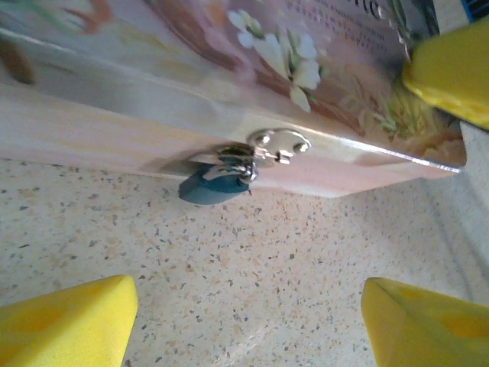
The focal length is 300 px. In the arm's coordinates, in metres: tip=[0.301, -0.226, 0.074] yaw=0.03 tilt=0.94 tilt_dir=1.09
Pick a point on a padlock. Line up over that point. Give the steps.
Padlock: pixel (215, 183)
Spot straight below the gripper: (176, 286)
Error right in the image ≈ 0.000 m
Error up in the image ≈ 0.043 m
Image right, in the arm's axes = (cos(yaw), sin(yaw)) = (cos(0.03), sin(0.03)) = (1.000, 0.030)
Image up, in the arm's axes = (-sin(yaw), cos(yaw)) = (-0.030, 1.000)
Move = error right × image right + error up × image up = 0.000 × (1.000, 0.030) + 0.043 × (-0.030, 1.000) = (-0.001, 0.043) m
New position = tip + move = (0.301, -0.226) + (-0.001, 0.043) = (0.300, -0.183) m
Length of the move = √((-0.001)² + 0.043²) = 0.043 m
Lined up before the move (within 0.02 m)? 0.043 ≥ 0.02, so no
